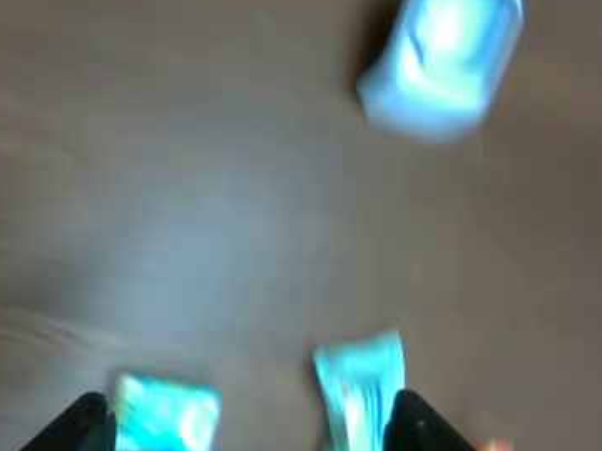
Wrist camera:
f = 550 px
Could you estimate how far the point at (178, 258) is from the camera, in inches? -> 16.3 inches
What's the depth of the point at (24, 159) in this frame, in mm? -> 372 millimetres
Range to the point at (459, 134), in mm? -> 538 millimetres
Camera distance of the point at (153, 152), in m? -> 0.413 metres
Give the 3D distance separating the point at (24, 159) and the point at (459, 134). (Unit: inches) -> 15.2 inches
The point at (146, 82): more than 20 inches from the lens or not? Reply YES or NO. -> NO
